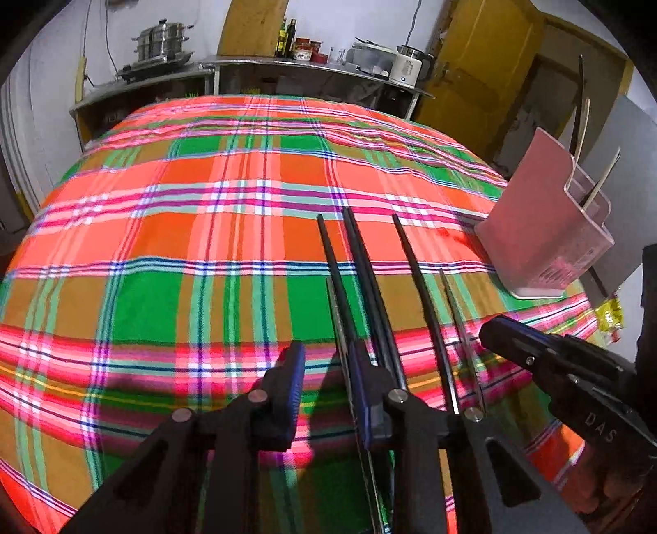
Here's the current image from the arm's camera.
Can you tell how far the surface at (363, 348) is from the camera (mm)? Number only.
110

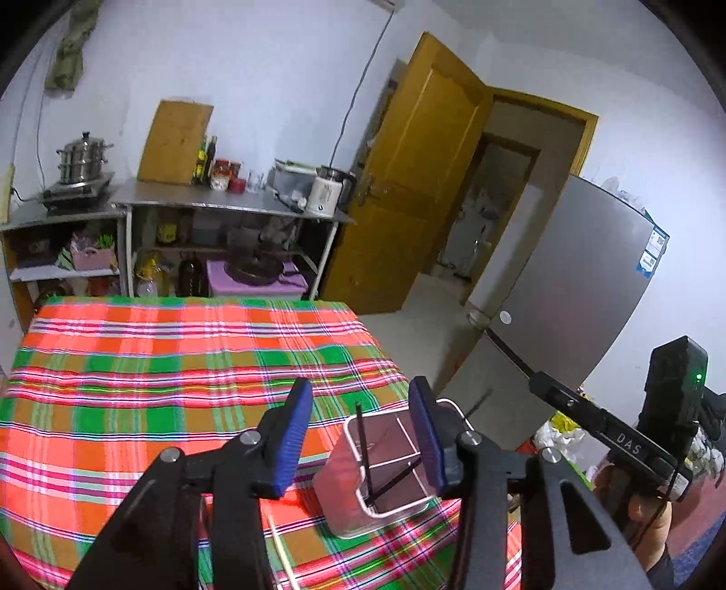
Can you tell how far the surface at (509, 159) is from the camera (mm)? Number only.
2649

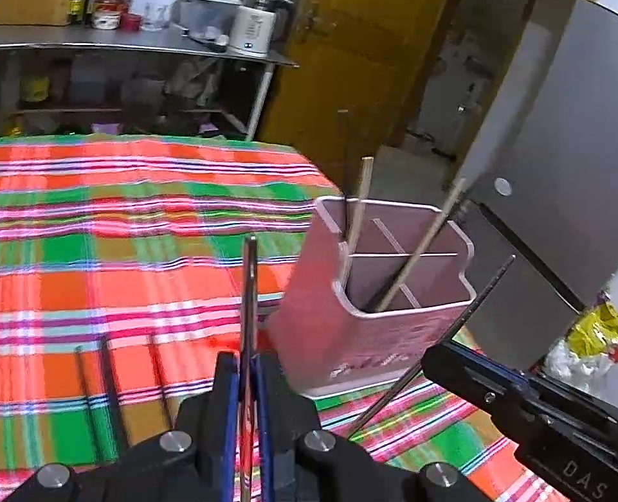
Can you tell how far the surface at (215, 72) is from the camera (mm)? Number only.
1581

